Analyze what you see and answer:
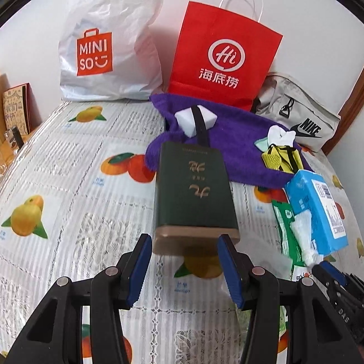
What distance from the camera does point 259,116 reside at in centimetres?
40.3

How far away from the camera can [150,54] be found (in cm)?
29.2

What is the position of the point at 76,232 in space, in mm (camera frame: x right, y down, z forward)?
(-125, 57, 169)

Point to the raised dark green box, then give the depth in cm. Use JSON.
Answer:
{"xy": [196, 190], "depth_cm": 16.6}

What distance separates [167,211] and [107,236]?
0.088 m

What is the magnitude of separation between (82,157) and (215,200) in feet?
0.695

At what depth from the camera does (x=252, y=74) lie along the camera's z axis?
1.111 feet

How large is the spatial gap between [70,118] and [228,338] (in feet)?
1.507

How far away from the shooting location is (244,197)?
26.1 centimetres

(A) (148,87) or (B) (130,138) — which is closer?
(B) (130,138)

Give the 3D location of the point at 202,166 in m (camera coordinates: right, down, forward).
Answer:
(0.022, -0.017, 0.188)

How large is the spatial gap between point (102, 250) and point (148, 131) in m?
0.221

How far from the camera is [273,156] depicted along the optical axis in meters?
0.302

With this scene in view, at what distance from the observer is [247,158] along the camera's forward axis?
31.7cm

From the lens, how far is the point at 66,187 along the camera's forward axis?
7.84 inches

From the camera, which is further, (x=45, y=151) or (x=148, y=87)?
(x=148, y=87)

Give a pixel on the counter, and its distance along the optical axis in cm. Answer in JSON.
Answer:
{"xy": [75, 174], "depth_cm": 21.7}

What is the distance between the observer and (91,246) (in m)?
0.164

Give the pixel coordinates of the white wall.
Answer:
(313,33)
